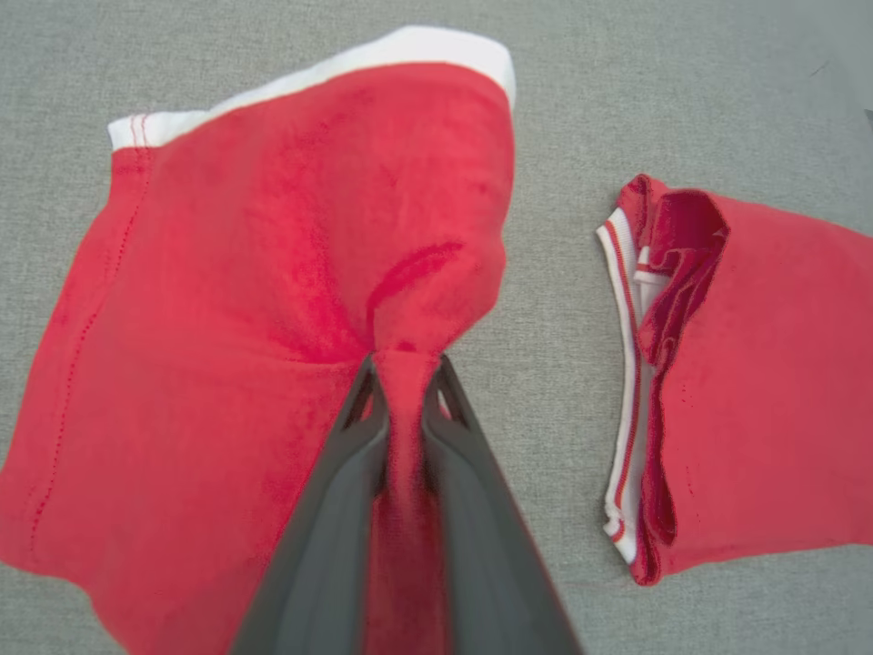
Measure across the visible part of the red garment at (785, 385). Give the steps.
Real size: about 14.5 cm
Endpoints: (781, 211), (789, 549)
Size in pixels = sqrt((789 - 781)^2 + (549 - 211)^2) = 338 px
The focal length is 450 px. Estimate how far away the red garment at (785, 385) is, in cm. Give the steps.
Distance = focal length * real size / size in pixels = 450 * 14.5 / 338 = 19.3 cm
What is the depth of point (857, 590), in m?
0.21
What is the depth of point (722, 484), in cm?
17.8
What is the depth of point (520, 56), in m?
0.25
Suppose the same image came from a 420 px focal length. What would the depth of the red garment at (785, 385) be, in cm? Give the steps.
Distance = focal length * real size / size in pixels = 420 * 14.5 / 338 = 18.0 cm
